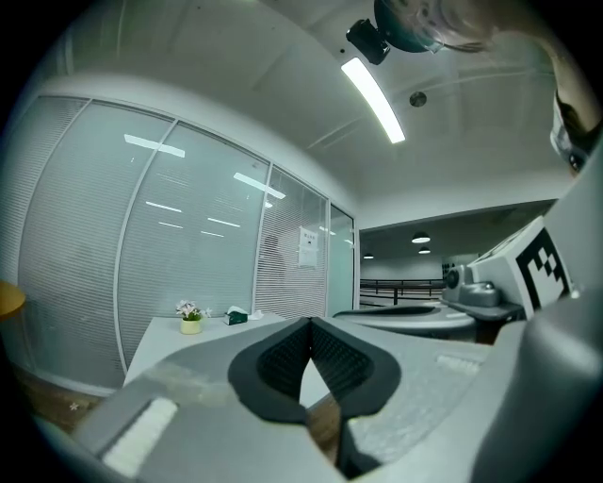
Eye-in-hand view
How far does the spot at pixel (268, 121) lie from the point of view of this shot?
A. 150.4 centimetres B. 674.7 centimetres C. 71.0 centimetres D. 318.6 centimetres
A.
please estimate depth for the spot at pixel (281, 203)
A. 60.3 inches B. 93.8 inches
A.
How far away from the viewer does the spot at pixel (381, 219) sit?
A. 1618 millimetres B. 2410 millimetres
B.
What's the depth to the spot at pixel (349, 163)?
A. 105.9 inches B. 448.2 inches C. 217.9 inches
A.
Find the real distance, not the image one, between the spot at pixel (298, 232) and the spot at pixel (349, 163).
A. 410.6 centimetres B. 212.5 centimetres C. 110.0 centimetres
B.
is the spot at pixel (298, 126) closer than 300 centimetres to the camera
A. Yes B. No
A.
